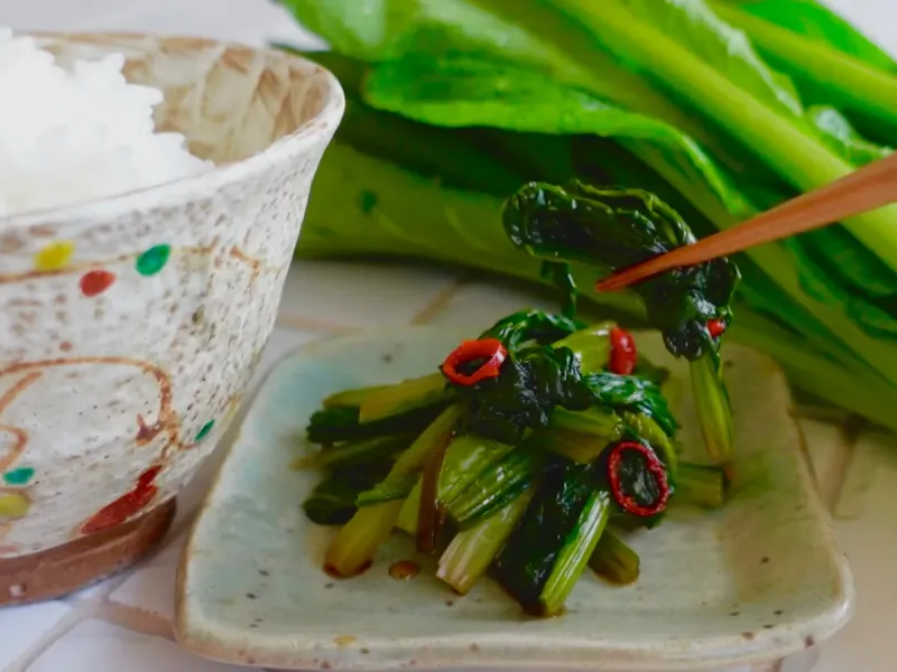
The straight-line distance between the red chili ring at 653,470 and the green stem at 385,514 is 1.9 inches.
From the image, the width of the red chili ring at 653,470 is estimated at 0.4 inches.
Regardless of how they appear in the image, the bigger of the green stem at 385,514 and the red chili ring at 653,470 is the green stem.
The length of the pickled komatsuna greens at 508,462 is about 2.8 inches.
